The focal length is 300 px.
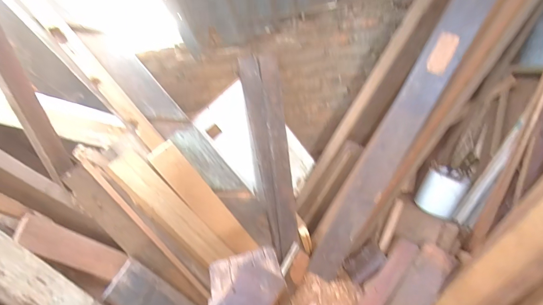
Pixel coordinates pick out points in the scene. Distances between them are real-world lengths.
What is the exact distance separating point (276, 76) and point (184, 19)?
0.43m

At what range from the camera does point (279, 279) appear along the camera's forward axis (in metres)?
0.75

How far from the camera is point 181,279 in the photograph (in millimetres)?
1080

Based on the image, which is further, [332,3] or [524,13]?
[332,3]

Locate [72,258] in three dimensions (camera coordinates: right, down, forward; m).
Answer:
(-0.572, 0.304, 0.870)

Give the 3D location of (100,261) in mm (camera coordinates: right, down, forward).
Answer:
(-528, 335, 932)

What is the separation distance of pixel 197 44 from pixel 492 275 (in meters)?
1.36

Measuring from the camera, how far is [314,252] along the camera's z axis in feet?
4.61

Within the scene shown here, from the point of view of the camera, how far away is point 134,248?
1040mm

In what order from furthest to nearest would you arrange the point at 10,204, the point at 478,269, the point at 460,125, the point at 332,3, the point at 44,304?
1. the point at 460,125
2. the point at 332,3
3. the point at 478,269
4. the point at 10,204
5. the point at 44,304

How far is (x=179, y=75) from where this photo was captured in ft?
4.16

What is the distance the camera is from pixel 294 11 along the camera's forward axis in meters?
1.22

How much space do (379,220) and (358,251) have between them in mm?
176

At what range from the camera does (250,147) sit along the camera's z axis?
1462mm

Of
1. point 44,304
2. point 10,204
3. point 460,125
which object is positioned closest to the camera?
point 44,304

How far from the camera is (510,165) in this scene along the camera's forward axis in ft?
3.79

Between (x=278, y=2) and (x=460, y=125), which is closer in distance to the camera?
(x=278, y=2)

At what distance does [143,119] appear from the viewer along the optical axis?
1.14 metres

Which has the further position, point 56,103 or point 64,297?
point 56,103

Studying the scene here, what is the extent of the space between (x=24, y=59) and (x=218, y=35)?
68.1 centimetres

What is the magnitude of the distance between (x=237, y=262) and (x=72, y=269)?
483 mm

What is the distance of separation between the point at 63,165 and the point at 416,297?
4.729 ft

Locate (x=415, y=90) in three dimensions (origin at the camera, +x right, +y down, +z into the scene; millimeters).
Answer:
(517, -223, 1086)
